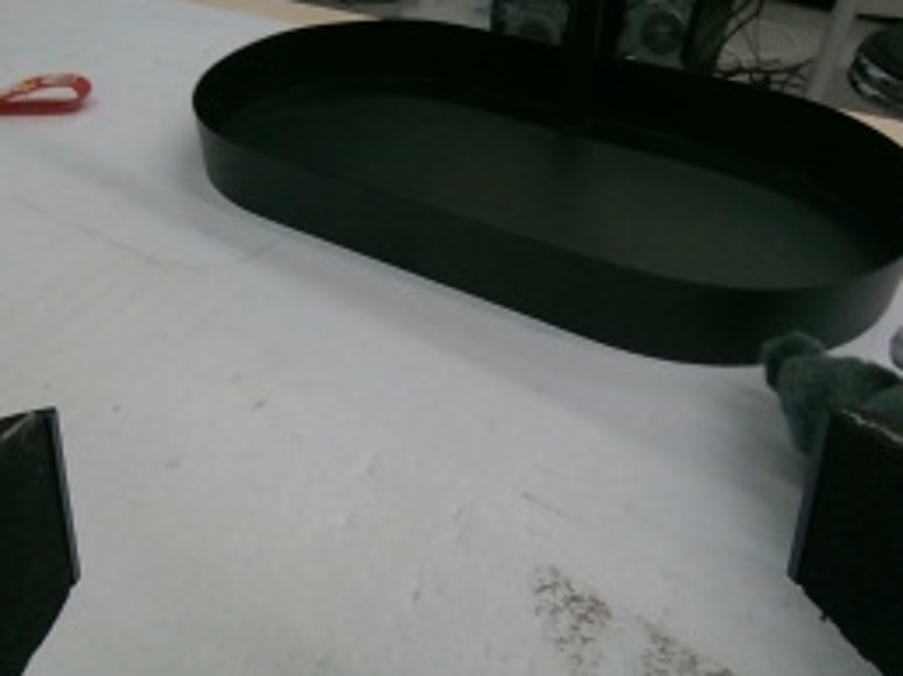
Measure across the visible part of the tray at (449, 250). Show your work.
True size ~ 28.5 cm
Edge pixels: (198, 88), (902, 274)
Size in pixels = sqrt((902 - 198)**2 + (274 - 88)**2) = 728 px
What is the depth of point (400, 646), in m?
0.174
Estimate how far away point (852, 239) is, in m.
0.284
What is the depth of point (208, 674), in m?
0.171
